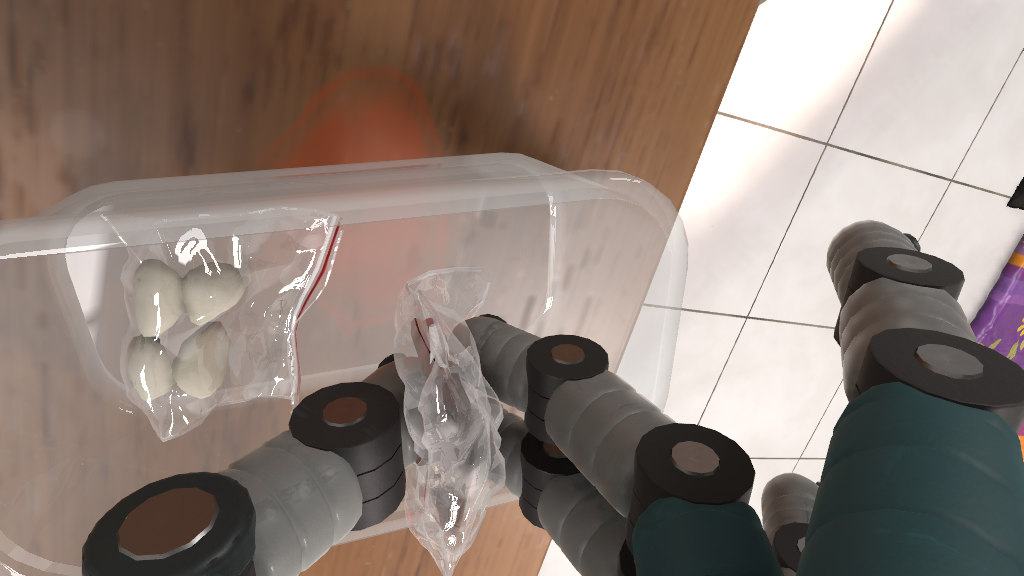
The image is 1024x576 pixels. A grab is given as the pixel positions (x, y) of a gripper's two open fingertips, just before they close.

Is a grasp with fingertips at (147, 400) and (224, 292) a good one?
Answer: No

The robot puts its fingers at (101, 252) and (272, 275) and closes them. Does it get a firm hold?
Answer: Yes

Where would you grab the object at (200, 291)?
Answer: [[90, 293], [285, 304]]

